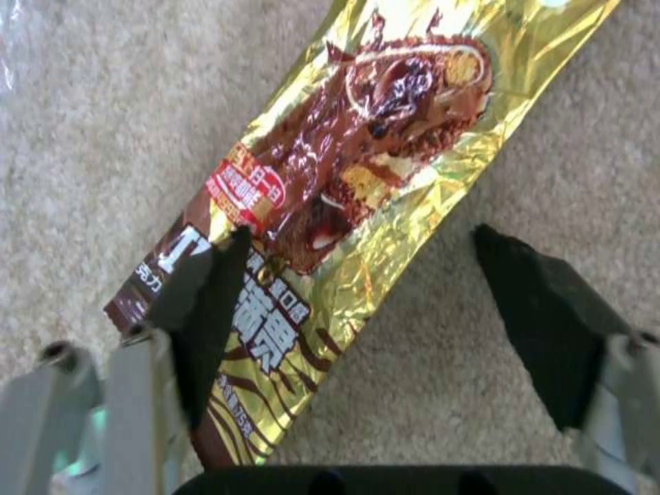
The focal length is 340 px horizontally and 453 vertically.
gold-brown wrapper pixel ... <330, 207>
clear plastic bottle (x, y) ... Not in the image.
